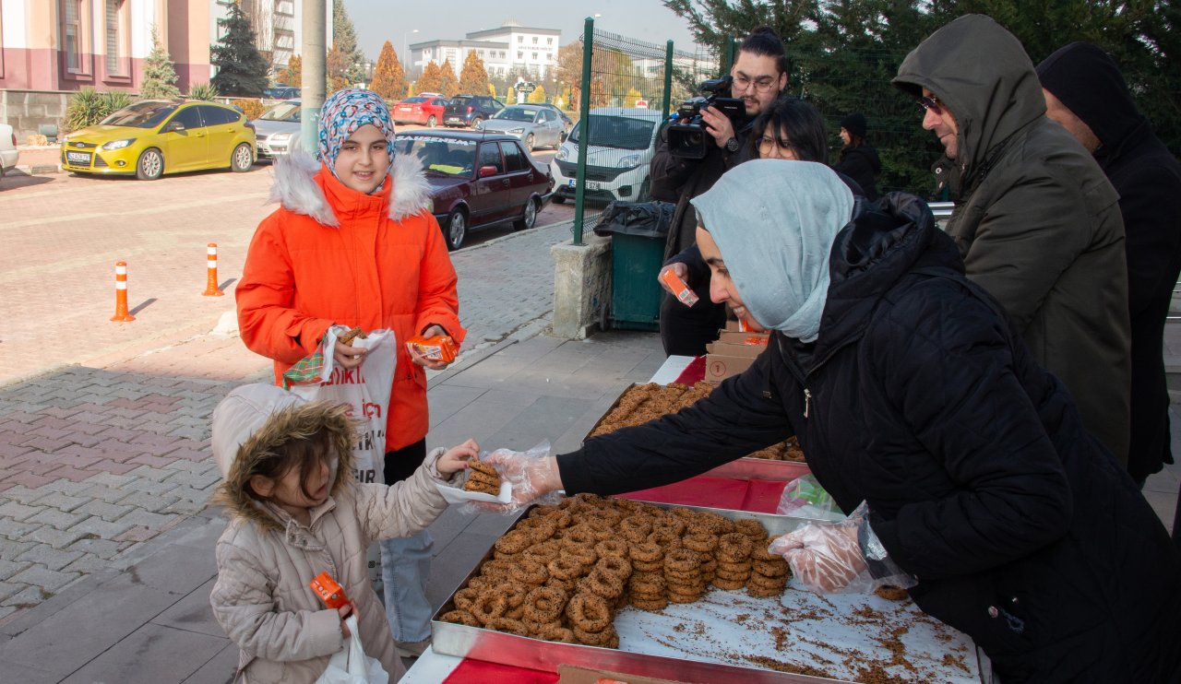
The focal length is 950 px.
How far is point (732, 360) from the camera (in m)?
4.29
